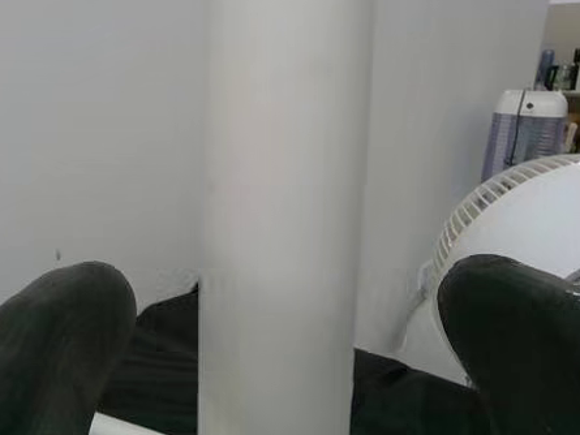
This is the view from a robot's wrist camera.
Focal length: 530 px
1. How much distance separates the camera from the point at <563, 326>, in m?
Maybe 0.07 metres.
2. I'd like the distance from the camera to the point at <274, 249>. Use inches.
It's roughly 4 inches from the lens.
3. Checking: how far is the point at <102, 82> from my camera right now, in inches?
Estimated at 20 inches.
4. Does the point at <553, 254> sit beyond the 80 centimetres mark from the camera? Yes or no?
no
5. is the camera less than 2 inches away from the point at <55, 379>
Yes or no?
no
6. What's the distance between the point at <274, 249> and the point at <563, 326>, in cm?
About 4 centimetres.
